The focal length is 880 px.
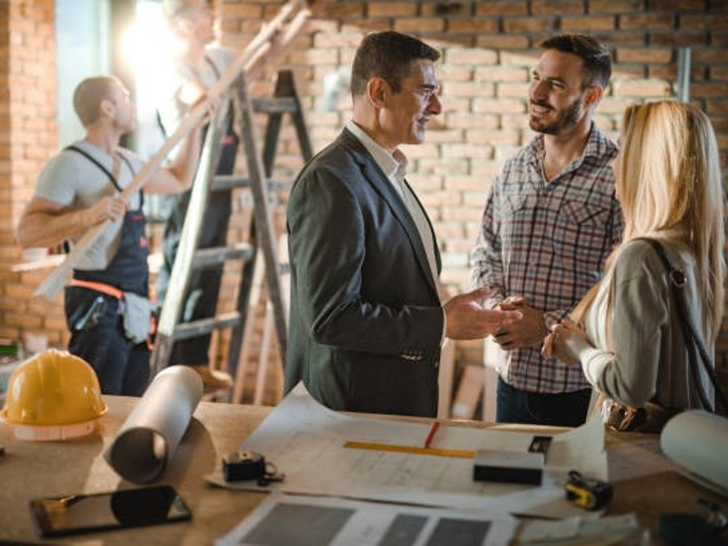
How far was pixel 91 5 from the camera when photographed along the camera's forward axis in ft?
16.5

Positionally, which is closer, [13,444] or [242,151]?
[13,444]

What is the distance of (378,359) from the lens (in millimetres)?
2111

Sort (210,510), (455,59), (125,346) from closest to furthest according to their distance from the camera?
(210,510) → (125,346) → (455,59)

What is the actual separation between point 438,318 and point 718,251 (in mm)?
623

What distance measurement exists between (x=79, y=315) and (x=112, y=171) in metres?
0.59

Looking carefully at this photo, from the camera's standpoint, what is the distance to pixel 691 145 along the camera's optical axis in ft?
6.01

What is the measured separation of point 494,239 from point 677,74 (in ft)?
6.67

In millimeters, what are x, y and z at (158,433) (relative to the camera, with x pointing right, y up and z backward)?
(-343, -267, -1468)

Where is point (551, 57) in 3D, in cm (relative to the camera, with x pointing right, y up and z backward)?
(57, 66, -269)

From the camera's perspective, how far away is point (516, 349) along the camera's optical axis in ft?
8.51

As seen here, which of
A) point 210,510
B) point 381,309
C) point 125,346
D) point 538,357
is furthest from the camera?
point 125,346

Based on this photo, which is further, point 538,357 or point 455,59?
point 455,59

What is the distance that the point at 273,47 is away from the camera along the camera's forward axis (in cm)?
414

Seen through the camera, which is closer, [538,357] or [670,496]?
[670,496]

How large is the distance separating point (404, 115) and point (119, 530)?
131 cm

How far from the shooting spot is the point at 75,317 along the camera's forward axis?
3.39 m

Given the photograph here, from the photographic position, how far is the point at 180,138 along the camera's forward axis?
146 inches

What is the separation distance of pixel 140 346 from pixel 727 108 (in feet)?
9.74

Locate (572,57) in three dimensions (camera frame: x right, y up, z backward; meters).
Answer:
(0.63, 0.66, -2.67)

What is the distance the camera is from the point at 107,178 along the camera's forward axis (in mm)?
3468

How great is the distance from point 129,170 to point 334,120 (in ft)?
4.84

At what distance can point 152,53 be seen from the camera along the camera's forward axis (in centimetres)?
509
